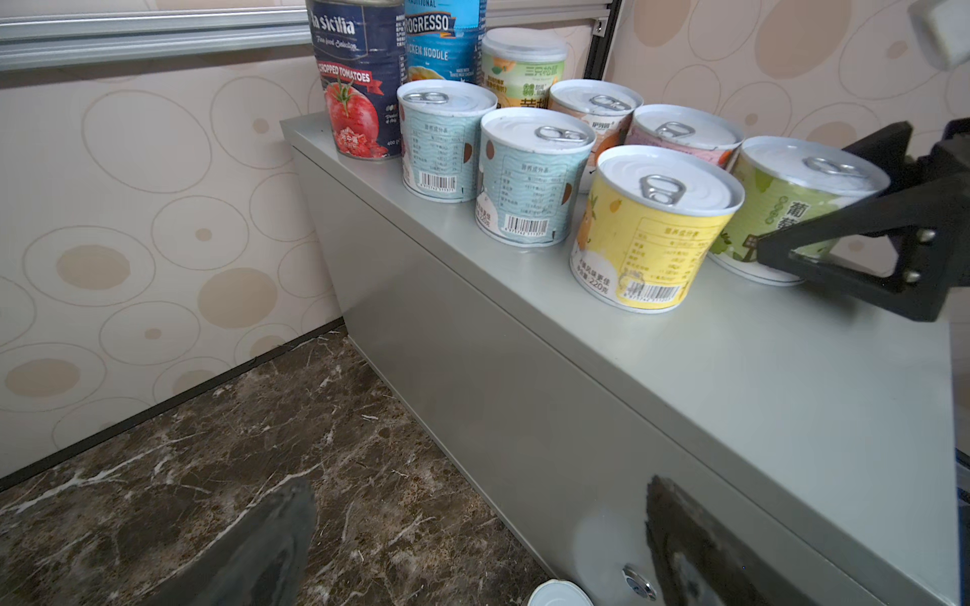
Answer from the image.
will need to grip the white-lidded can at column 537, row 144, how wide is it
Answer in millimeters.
Probably around 65 mm.

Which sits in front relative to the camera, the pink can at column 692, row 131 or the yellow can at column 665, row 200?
The yellow can, I think.

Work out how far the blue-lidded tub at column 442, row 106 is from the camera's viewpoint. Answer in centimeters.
24.5 cm from the camera.

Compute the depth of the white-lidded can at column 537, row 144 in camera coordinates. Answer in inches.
8.2 in, roughly.

